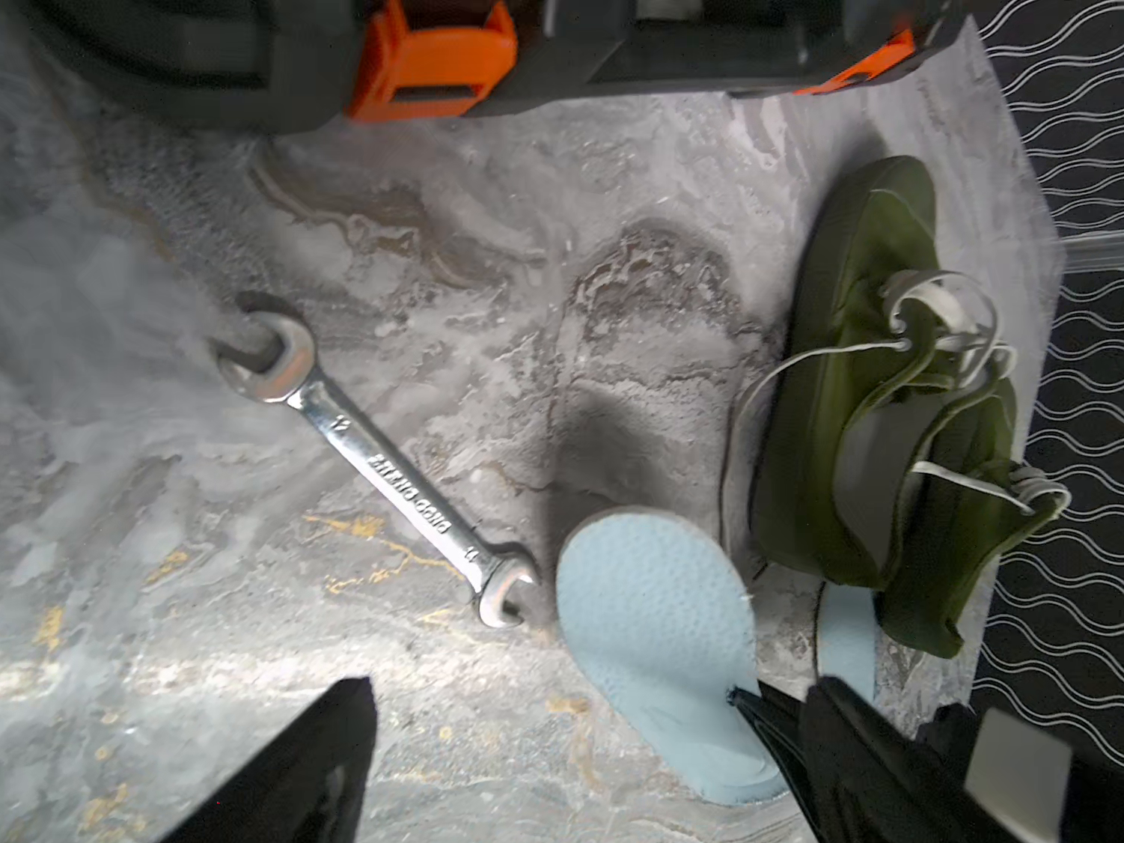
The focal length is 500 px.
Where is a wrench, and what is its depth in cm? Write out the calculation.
Pixel: (381, 469)
Endpoints: (263, 350), (522, 609)
Span in pixels = sqrt((522 - 263)^2 + (609 - 350)^2) = 366 px
Physical span: about 13.9 cm
Distance from the camera = focal length * physical span / span in pixels = 500 * 13.9 / 366 = 19.0 cm
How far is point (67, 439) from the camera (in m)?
0.135
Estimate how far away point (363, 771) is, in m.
0.093
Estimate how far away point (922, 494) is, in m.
0.480
